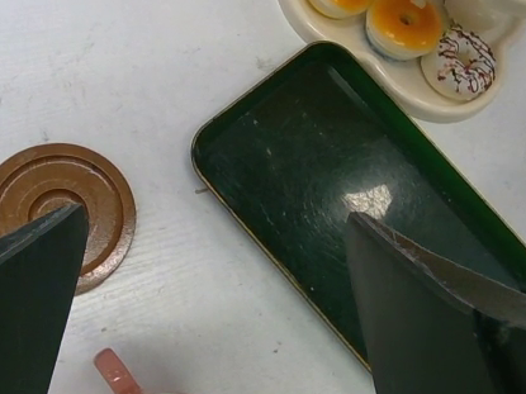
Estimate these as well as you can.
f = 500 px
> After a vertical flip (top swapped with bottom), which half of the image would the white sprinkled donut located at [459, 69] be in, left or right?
Right.
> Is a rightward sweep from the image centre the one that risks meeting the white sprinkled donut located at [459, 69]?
Yes.
